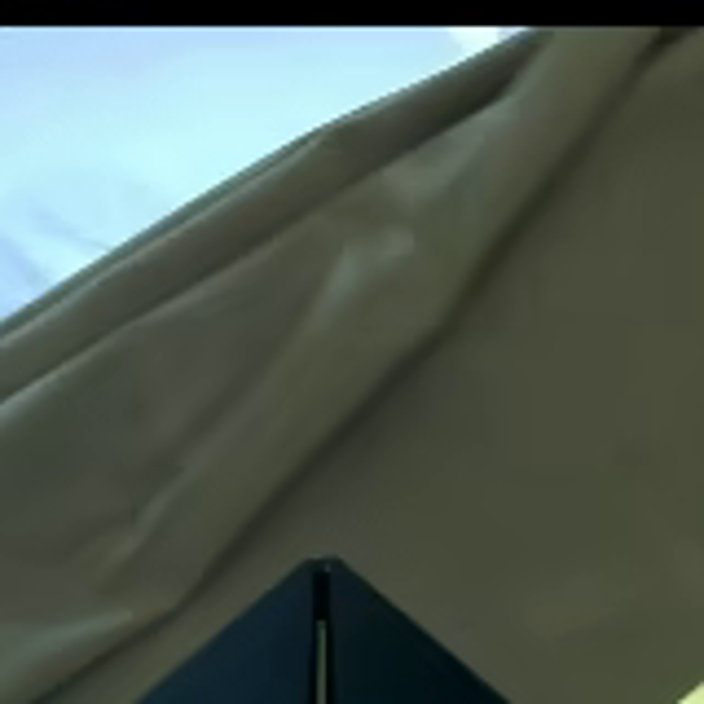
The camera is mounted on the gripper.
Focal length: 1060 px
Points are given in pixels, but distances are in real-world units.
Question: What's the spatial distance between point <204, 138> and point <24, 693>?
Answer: About 0.232 m

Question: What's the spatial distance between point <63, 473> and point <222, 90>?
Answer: About 0.185 m

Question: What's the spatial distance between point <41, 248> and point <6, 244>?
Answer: About 0.013 m

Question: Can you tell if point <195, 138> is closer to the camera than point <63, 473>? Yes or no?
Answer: No

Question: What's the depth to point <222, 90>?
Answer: About 0.451 m

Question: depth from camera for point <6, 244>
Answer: About 0.406 m

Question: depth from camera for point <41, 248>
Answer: About 0.408 m

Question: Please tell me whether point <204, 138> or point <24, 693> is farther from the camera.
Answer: Point <204, 138>

